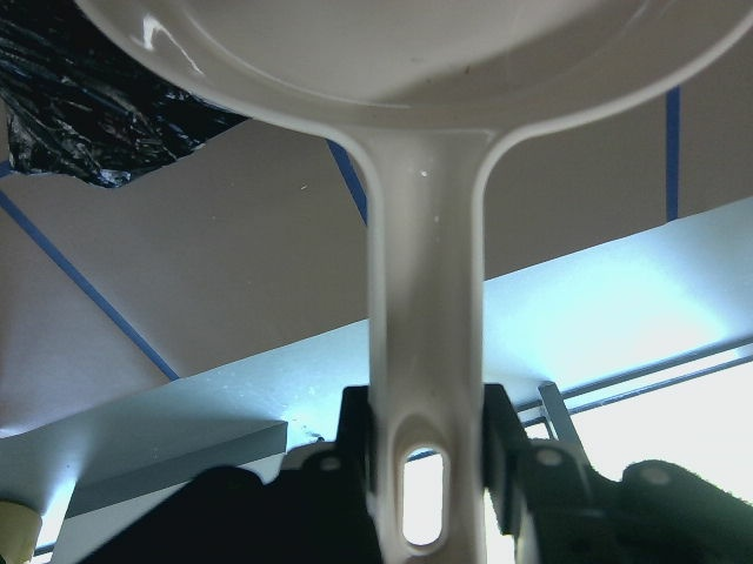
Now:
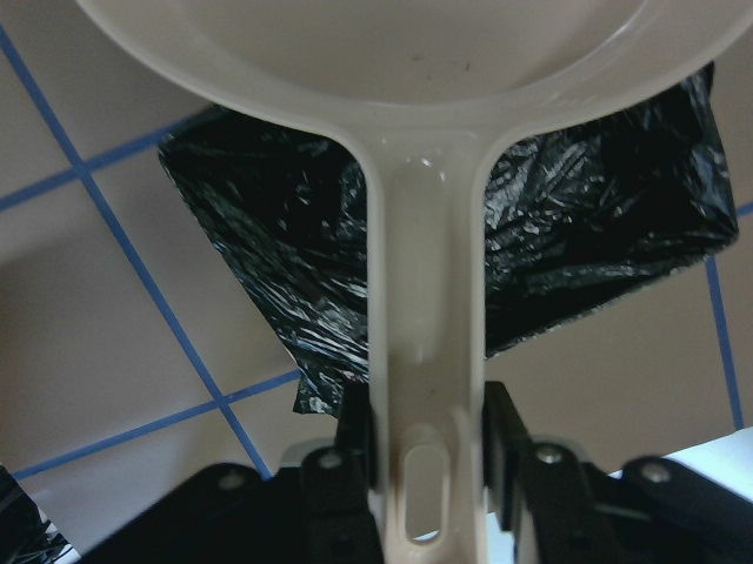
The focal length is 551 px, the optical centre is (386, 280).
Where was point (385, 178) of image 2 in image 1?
moved
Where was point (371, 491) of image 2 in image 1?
moved
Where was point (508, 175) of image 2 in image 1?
out of view
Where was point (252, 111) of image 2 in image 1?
moved
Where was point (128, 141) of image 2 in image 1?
out of view
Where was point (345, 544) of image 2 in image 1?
on the gripper
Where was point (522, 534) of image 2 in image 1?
on the gripper
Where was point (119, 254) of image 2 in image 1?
out of view
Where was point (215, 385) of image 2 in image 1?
out of view
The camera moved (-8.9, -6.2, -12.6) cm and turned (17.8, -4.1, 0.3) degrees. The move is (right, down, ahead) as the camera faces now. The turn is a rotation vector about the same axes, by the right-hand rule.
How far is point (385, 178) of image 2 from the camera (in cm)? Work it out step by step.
Match in image 1: it moved, so can't triangulate
Depth by eye ~ 15.2 cm
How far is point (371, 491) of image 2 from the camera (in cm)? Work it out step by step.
Match in image 1: it moved, so can't triangulate
Depth by eye ~ 15.0 cm
